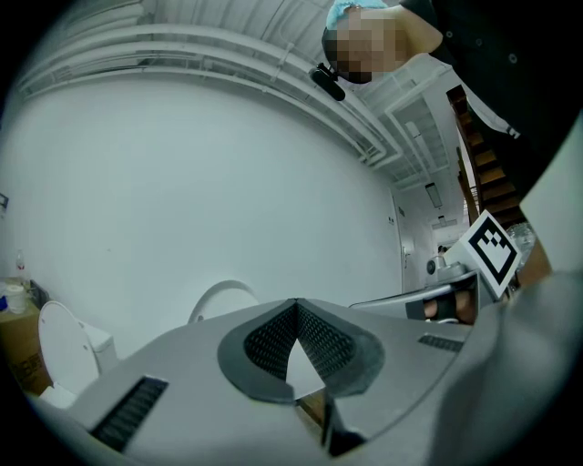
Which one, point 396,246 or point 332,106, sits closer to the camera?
point 332,106

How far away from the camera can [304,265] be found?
0.87 metres

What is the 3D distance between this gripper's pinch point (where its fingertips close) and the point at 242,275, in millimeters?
643

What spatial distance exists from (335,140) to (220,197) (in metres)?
1.52

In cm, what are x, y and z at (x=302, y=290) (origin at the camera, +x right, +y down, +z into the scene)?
(5.9, 37.4, 81.8)

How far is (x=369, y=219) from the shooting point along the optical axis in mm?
1411

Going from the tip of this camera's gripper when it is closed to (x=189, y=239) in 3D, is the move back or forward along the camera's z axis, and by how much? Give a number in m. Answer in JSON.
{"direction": "forward", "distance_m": 0.466}

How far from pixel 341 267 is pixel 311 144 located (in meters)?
1.17

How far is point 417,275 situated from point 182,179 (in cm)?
352.4

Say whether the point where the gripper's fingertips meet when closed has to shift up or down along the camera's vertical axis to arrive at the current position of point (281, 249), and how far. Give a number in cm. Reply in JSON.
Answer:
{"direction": "down", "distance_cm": 5.8}

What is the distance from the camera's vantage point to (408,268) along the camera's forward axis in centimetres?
182.9

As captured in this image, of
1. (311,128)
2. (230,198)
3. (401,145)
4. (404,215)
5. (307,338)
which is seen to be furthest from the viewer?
(404,215)

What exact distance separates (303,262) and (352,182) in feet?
3.60

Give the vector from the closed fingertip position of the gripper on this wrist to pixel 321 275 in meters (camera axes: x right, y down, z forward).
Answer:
(0.183, 0.253, 0.806)

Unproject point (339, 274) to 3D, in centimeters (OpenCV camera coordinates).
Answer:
(35.3, 33.3, 100.3)

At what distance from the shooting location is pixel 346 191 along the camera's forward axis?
1.30 meters

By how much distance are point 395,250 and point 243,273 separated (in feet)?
6.42

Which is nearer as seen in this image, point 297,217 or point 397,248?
point 297,217

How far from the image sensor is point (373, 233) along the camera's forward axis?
4.580ft

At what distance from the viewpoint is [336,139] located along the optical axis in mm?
1493

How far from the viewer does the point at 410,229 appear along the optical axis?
2.18 meters

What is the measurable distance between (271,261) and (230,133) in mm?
930

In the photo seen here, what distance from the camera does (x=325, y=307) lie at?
0.09 meters

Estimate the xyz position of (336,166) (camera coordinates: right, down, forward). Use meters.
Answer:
(0.451, -0.685, 1.323)

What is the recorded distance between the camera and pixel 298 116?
4.051 feet

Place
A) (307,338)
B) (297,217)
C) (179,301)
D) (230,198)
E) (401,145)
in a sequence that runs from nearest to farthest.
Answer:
(307,338)
(179,301)
(230,198)
(297,217)
(401,145)

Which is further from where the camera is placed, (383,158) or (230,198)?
(383,158)
